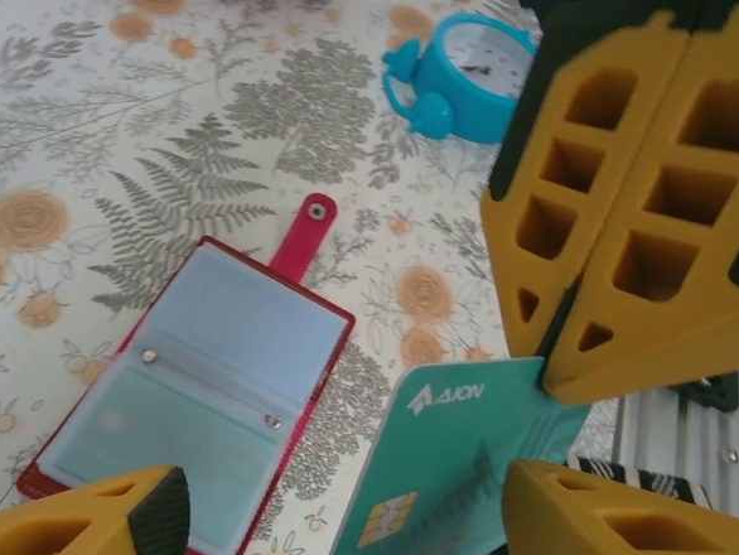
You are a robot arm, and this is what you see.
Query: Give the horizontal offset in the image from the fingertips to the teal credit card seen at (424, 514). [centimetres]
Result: Centering the tool tip on the teal credit card seen at (424, 514) calls for a sideways translation of 1.4cm right.
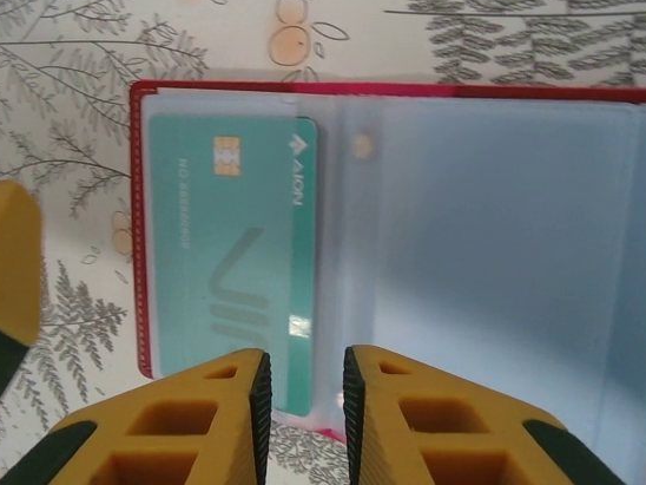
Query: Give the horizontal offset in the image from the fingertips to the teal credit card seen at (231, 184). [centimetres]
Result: Centering the tool tip on the teal credit card seen at (231, 184) calls for a sideways translation of 2.2cm left.
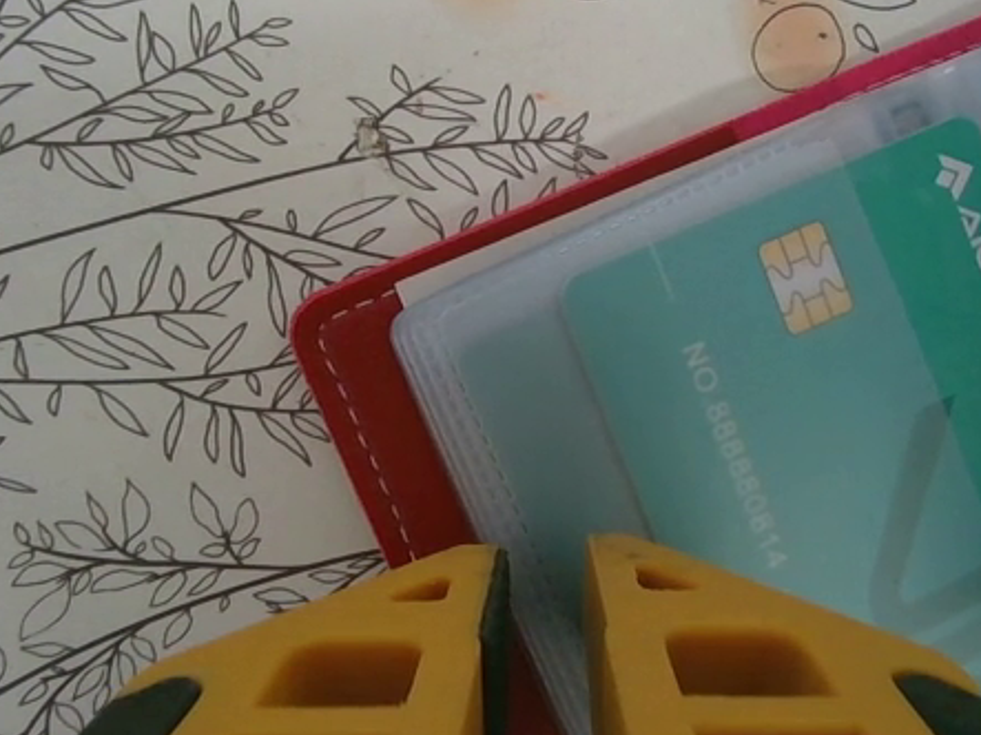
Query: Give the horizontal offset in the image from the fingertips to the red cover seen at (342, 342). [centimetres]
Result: Centering the tool tip on the red cover seen at (342, 342) calls for a sideways translation of 2.3cm left.
